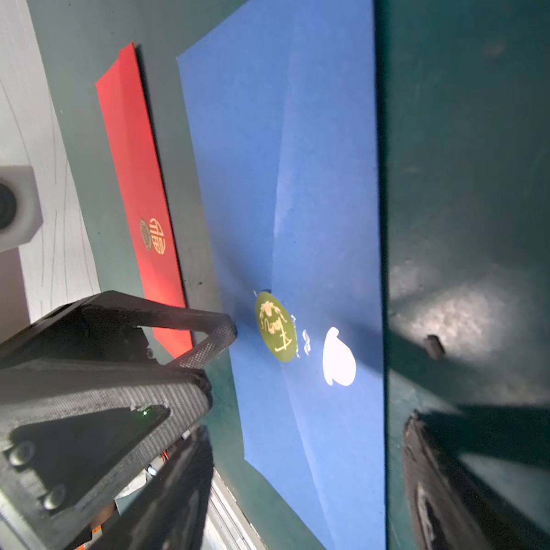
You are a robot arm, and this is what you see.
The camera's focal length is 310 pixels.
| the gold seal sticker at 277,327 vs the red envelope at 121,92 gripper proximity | the gold seal sticker |
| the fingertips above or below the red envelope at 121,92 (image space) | below |
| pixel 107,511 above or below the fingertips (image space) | below |
